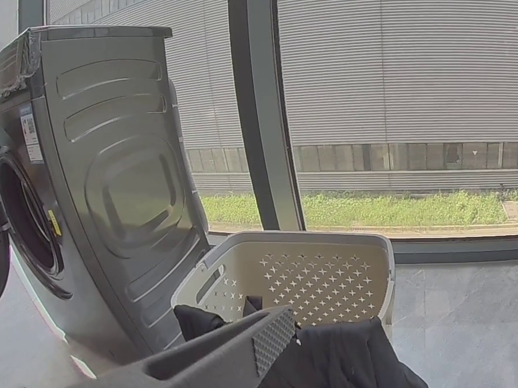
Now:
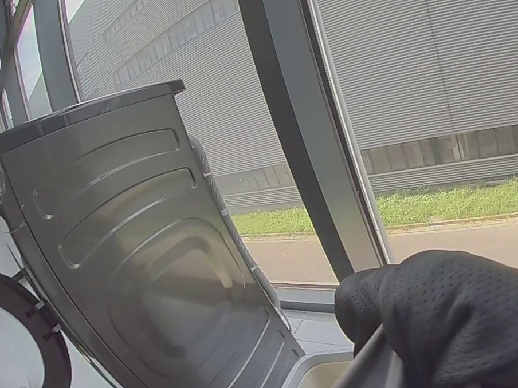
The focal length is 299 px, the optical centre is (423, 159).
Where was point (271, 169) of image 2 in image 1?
[215, 127]
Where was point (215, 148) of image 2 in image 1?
hidden
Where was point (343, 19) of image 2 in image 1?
[300, 17]
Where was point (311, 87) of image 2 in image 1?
[265, 63]
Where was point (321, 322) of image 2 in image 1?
hidden
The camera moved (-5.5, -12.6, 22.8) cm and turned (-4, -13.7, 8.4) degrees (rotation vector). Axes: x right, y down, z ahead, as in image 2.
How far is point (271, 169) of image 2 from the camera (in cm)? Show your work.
Same point in image 1: (215, 127)
Lens distortion: too large to triangulate
Estimated depth ≈ 87.5 cm
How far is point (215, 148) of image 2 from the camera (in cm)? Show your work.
Same point in image 1: hidden, so can't triangulate
Estimated depth ≈ 88.9 cm
